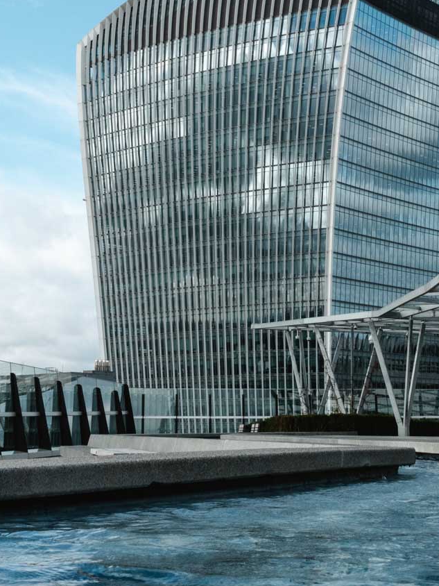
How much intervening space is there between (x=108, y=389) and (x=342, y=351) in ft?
99.4

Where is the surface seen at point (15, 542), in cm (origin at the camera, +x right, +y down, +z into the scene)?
(-192, 233, 925)

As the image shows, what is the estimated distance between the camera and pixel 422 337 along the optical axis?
39.2 meters

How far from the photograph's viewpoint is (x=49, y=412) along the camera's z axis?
3460 centimetres

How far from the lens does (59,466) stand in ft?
39.0

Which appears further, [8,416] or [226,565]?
[8,416]

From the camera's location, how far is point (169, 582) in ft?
23.5

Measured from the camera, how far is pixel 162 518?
36.4 ft

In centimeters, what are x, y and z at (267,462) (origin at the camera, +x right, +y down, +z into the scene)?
(77, 266, 1506)

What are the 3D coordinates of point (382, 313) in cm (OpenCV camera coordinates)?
(615, 76, 3509)

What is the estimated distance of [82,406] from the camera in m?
36.6

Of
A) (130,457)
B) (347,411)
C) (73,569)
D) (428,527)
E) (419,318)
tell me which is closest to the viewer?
(73,569)

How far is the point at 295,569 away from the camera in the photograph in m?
7.61

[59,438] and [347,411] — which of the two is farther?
[347,411]

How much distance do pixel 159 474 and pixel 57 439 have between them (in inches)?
872

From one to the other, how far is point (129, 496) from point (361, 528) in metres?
3.68

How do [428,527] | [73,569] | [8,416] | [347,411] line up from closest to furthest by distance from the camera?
[73,569]
[428,527]
[8,416]
[347,411]

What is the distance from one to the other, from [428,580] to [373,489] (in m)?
8.43

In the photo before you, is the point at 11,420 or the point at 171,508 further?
the point at 11,420

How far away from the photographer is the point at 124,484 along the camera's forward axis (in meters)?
12.5

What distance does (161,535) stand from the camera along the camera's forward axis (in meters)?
9.59

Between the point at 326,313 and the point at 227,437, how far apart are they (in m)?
42.7

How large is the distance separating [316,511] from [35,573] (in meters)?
5.19
